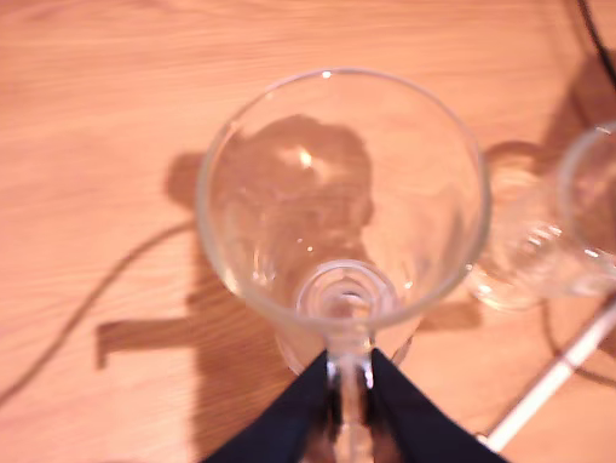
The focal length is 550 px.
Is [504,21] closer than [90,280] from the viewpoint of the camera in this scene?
No

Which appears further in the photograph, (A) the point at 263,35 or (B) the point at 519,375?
(A) the point at 263,35

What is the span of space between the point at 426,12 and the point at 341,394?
11.32 inches

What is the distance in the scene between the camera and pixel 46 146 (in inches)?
11.75

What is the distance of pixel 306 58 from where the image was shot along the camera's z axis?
1.061 feet

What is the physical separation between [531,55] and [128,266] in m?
0.266

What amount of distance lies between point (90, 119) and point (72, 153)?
21 millimetres

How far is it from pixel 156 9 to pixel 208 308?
17.6 centimetres

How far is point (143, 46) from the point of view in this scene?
31.8 centimetres

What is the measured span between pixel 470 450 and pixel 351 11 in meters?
0.301

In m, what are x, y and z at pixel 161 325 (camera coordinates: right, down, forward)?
(-0.073, 0.047, 0.278)

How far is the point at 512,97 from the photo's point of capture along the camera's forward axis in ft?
1.071

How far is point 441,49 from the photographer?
0.331 m

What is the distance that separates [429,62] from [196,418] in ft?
0.782

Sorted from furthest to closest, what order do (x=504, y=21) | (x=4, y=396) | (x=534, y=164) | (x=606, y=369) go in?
(x=504, y=21) → (x=534, y=164) → (x=606, y=369) → (x=4, y=396)

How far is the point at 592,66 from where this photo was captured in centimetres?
33.6

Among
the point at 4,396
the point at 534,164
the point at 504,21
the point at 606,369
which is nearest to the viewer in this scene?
the point at 4,396

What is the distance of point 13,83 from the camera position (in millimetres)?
307

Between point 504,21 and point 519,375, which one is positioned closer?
point 519,375

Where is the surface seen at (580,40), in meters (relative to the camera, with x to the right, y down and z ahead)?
(0.170, -0.119, 0.340)

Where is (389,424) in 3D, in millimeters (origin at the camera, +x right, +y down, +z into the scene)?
(14, 34, 94)

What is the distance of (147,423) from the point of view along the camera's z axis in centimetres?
26.5

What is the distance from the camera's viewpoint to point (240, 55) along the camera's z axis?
0.321 meters
